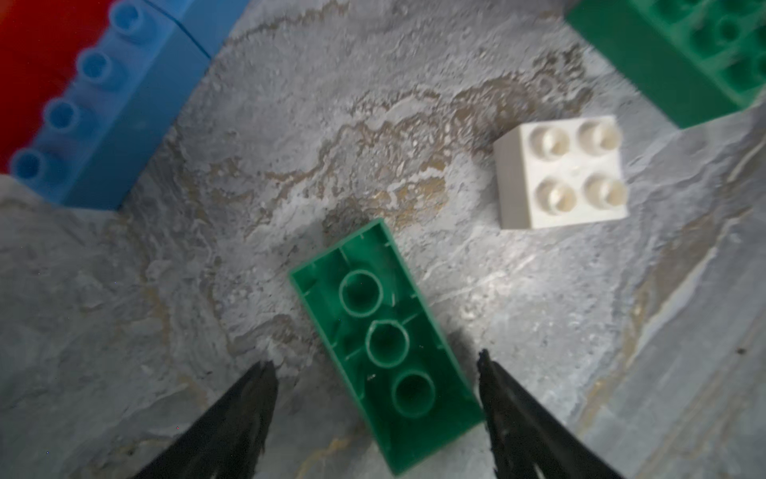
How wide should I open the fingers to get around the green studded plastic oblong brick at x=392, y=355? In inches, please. 1.3 inches
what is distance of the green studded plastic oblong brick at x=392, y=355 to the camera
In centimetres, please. 8.7 centimetres
